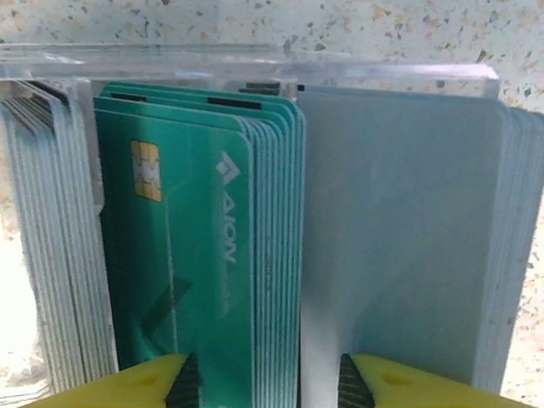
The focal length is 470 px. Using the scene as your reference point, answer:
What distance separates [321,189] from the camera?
0.279 feet

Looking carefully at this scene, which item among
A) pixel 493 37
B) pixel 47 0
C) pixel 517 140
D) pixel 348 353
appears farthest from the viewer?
pixel 493 37

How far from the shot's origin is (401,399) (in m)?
0.071

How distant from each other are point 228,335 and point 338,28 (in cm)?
9.1

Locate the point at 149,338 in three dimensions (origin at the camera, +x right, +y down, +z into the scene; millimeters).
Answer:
(-26, 29, 99)

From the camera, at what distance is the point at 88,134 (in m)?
0.073

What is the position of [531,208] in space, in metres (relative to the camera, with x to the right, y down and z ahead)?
(0.040, 0.001, 0.073)

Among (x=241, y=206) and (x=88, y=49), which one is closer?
(x=241, y=206)

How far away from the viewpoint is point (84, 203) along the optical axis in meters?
0.075

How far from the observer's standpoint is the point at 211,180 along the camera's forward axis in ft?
0.248

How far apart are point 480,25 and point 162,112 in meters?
0.108

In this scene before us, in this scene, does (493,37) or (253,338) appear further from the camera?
(493,37)

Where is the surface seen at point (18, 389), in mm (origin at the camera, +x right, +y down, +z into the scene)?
(-80, 59, 145)

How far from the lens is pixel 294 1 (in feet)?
0.412

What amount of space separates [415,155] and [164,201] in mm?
44

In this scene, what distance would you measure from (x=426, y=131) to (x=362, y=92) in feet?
0.042

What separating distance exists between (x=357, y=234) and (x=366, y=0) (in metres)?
0.078

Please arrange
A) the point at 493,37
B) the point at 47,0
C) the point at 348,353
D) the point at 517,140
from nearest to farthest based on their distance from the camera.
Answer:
the point at 517,140, the point at 348,353, the point at 47,0, the point at 493,37

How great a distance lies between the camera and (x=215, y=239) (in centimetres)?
7.8

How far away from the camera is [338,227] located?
8.5cm

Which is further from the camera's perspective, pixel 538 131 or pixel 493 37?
pixel 493 37

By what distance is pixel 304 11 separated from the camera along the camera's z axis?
127mm
